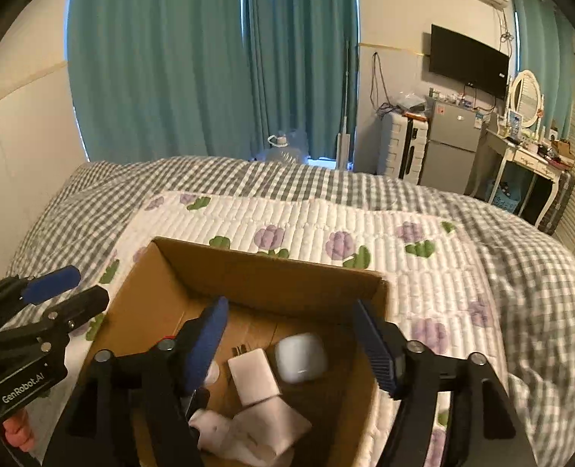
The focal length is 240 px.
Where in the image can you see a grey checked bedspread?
(520, 271)

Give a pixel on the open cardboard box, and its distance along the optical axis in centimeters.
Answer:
[269, 275], 19.7 centimeters

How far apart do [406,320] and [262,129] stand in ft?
6.985

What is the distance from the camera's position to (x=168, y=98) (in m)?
0.997

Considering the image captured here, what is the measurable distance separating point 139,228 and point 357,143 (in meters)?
1.920

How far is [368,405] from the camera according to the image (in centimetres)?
10.5

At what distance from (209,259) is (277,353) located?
0.376ft

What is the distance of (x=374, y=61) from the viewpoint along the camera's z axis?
4.523ft

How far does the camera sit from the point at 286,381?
0.196 meters

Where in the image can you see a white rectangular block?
(254, 378)

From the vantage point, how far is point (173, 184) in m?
0.425

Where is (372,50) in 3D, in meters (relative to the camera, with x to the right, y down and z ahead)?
(0.650, -1.431, 1.330)

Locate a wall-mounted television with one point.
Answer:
(468, 66)

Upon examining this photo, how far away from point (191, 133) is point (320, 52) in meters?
1.250

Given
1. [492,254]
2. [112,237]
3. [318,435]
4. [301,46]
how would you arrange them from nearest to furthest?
[318,435]
[492,254]
[112,237]
[301,46]

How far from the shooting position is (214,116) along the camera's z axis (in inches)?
55.80

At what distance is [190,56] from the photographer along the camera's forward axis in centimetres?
101.2

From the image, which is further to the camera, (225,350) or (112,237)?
(112,237)

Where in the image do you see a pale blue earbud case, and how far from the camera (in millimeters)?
[301, 357], 203 millimeters

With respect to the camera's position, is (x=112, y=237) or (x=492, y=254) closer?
(x=492, y=254)

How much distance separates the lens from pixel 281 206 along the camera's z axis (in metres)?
0.377

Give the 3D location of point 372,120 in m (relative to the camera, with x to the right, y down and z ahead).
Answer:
(0.694, -0.938, 1.691)

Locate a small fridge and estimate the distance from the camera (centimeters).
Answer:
[449,149], 126.0 centimeters
